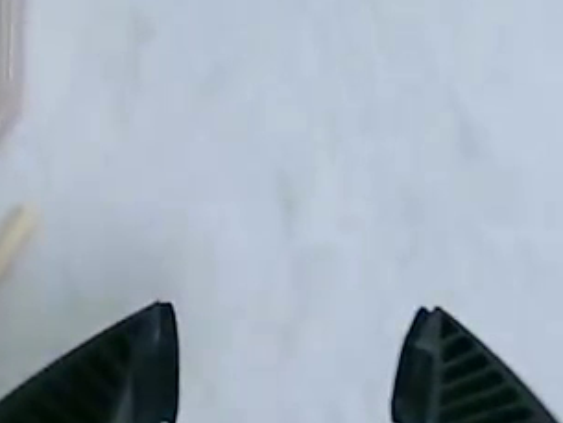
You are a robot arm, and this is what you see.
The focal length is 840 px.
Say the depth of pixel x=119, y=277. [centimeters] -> 19.9 centimeters
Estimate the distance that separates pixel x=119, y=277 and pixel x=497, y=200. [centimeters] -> 9.3 centimeters
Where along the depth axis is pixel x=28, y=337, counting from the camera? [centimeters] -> 19.5 centimeters
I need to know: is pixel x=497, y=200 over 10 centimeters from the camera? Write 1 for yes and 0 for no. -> 1
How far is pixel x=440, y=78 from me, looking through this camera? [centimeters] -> 21.4 centimeters
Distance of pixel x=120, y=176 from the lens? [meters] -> 0.204 meters
